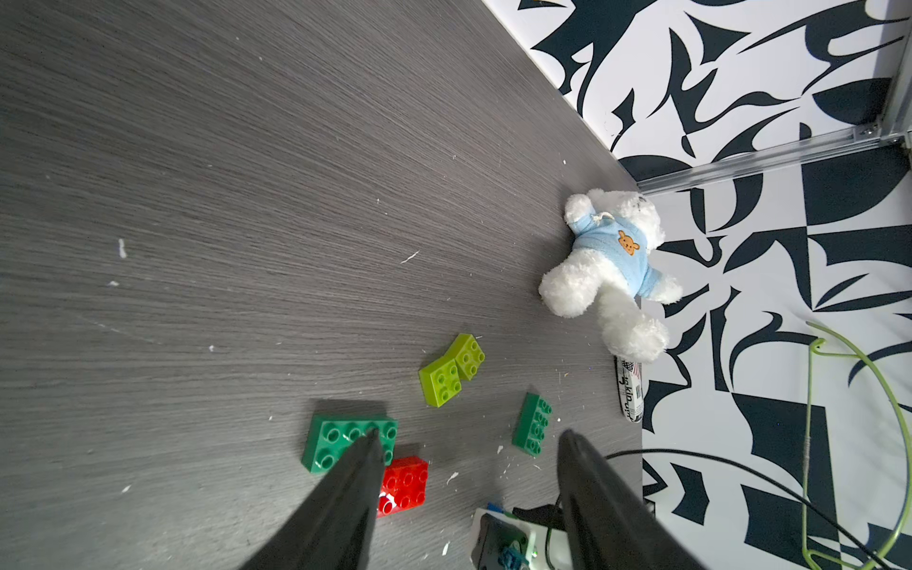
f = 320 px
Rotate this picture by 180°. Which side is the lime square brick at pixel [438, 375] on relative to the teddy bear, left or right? Right.
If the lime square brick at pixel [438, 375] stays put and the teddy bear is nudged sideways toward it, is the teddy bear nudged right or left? Left.
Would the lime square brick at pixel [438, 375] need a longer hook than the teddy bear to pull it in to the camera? No.
